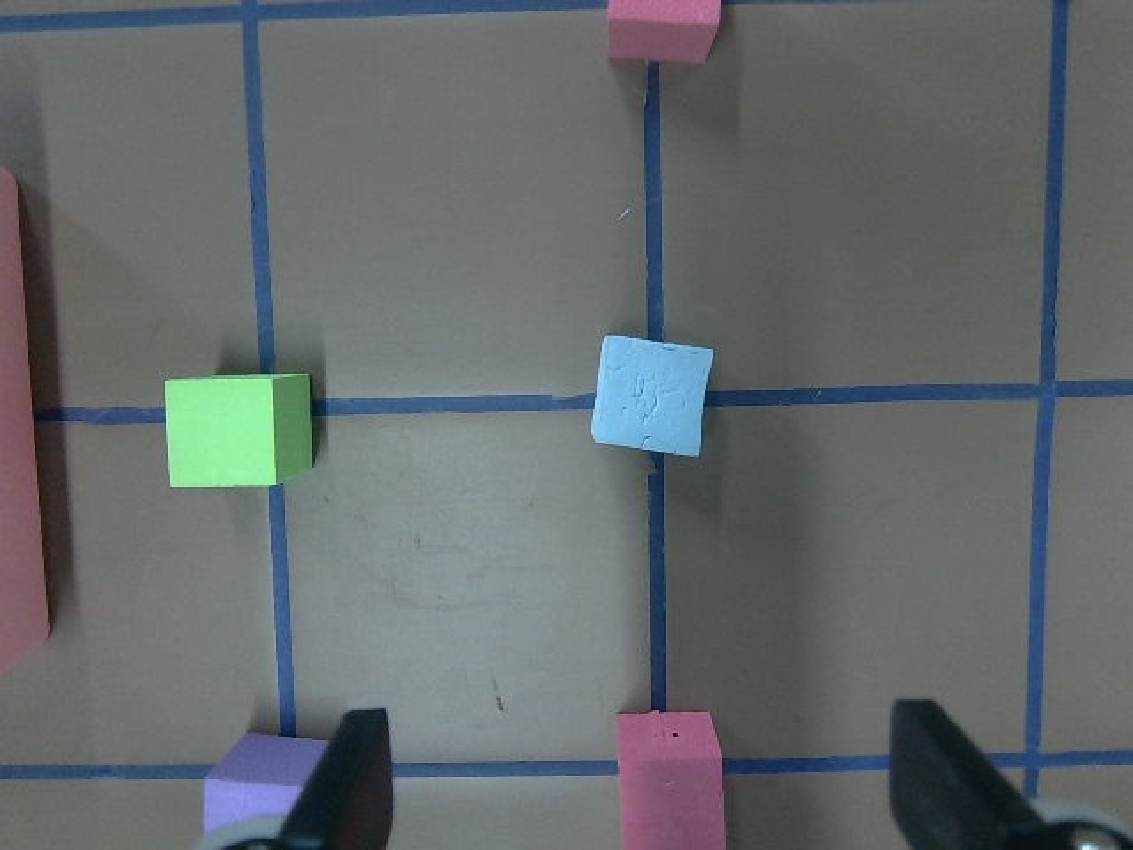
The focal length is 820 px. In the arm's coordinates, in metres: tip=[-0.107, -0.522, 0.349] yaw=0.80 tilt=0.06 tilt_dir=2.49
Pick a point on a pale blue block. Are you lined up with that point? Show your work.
Pale blue block: pixel (650, 381)
Spot straight below the gripper: (600, 491)
Offset right in the image ≈ 0.027 m
Offset up in the image ≈ 0.068 m
Image right, in the arm's axes = (cos(yaw), sin(yaw)) = (cos(0.80), sin(0.80)) = (0.697, 0.717)
Image up, in the arm's axes = (-sin(yaw), cos(yaw)) = (-0.717, 0.697)
Move = offset right * image right + offset up * image up = 0.027 * (0.697, 0.717) + 0.068 * (-0.717, 0.697) = (-0.030, 0.067) m
Goal = tip + move = (-0.107, -0.522) + (-0.030, 0.067) = (-0.137, -0.455) m
Length of the move = sqrt((-0.030)^2 + 0.067^2) = 0.073 m
Lined up (within 0.02 m)? 0.073 >= 0.02, so no
